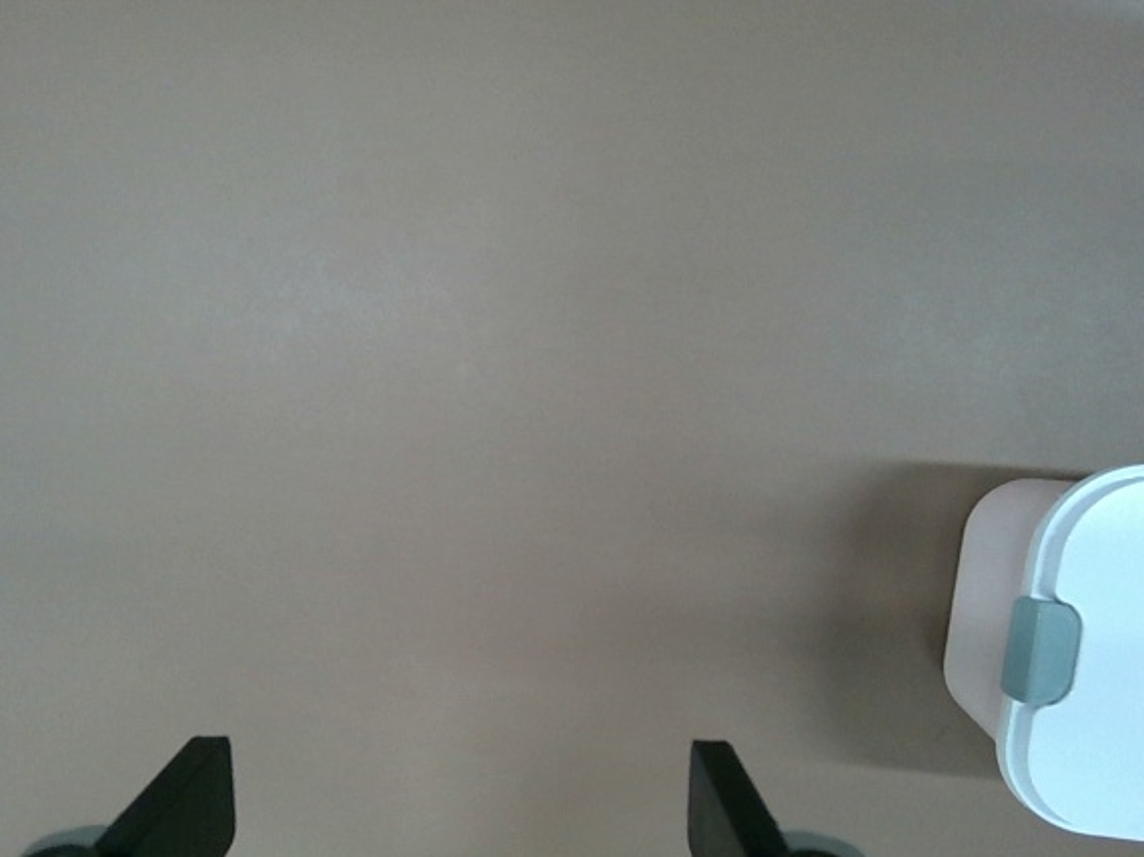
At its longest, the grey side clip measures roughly 7 cm.
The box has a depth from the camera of 47 cm.
